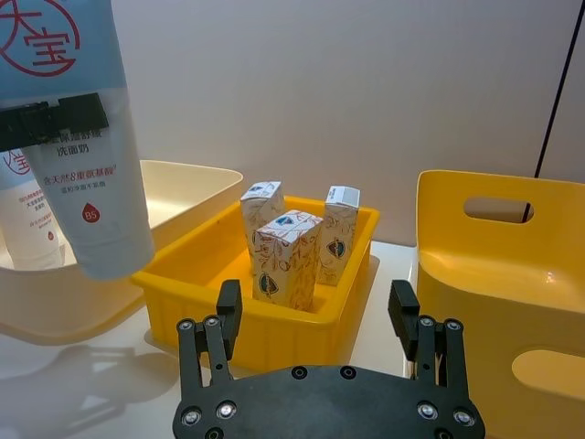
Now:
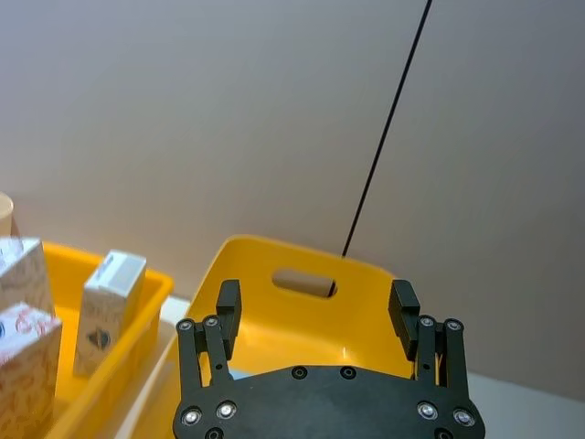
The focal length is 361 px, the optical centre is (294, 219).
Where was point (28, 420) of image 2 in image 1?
[304, 297]
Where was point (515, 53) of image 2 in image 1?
out of view
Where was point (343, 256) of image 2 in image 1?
[535, 177]
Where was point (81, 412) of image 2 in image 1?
[353, 276]
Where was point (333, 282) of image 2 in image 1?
[527, 205]
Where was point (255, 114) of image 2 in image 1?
[434, 56]
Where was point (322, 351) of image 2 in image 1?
[523, 276]
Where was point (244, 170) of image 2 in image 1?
[427, 110]
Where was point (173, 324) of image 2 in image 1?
[376, 256]
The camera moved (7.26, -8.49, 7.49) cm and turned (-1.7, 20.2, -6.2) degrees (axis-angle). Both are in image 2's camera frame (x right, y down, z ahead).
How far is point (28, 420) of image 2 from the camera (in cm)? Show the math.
Match in image 1: (304, 297)
Lens distortion: small
Corrected for the turn = (304, 297) rotated by (1.7, -20.2, 6.2) degrees = (164, 283)
Shift in y = 283 − 420 = -137 px
Pixels from centre = 283 − 219 = 64 px
Depth = (focal length × move down − pixels from centre × move ahead) / shift = (361 × (-8.49) − 64 × 7.49) / (-137) = (-3064.89 − 479.36) / (-137) = -3544.25 / (-137) = 25.9 cm
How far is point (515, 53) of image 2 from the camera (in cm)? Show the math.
Match in image 1: out of view, so can't triangulate
Depth ≈ 34.1 cm
